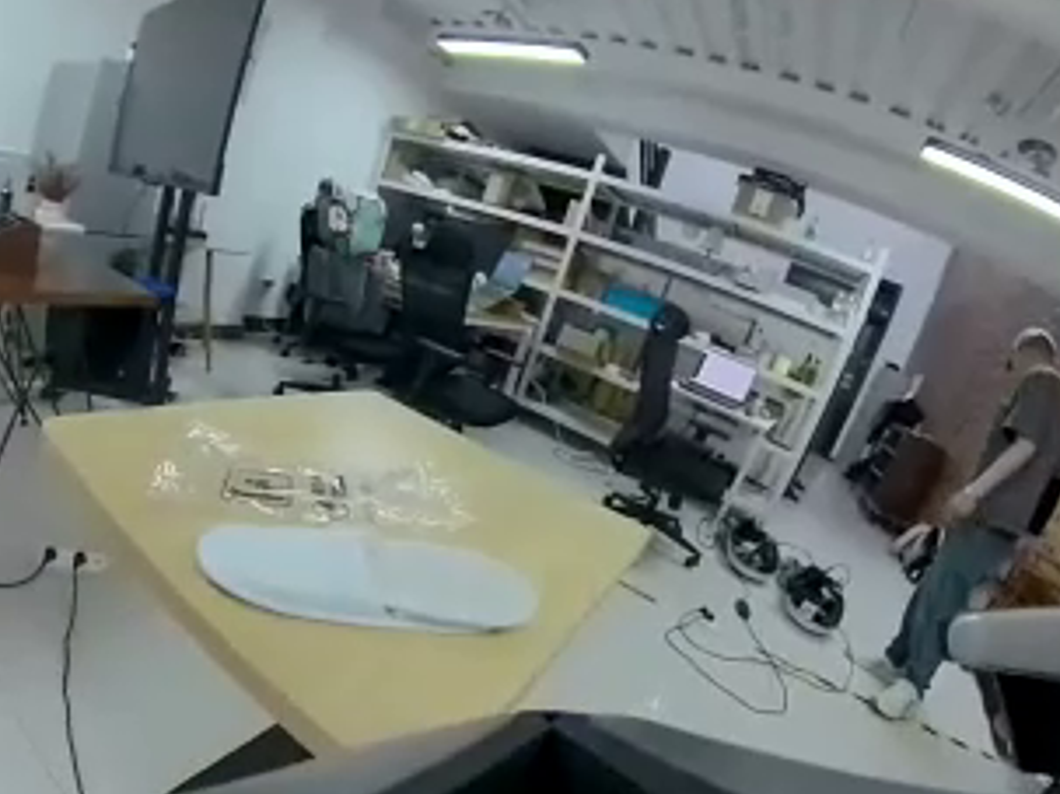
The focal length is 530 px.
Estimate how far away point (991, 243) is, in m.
2.794
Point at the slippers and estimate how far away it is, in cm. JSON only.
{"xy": [362, 578], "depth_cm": 43.3}
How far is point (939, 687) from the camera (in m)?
2.191
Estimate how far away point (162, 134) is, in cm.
138.3
